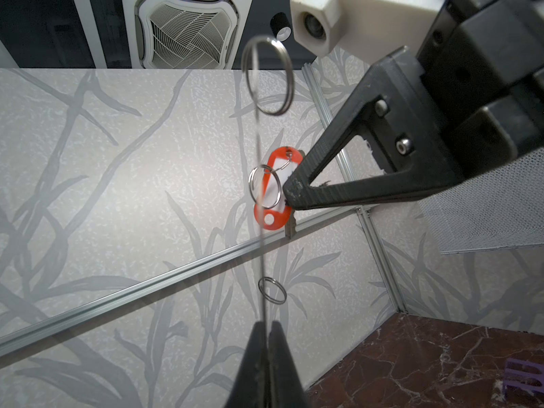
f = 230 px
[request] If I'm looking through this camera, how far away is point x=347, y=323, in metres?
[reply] 0.760 metres
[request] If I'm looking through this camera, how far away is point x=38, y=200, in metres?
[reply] 0.493 metres
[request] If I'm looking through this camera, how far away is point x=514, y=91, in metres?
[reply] 0.077 metres
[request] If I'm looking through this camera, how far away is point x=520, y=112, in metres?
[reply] 0.076 metres
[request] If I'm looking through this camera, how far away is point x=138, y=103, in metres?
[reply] 0.636 metres
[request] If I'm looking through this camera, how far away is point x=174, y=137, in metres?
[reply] 0.659 metres
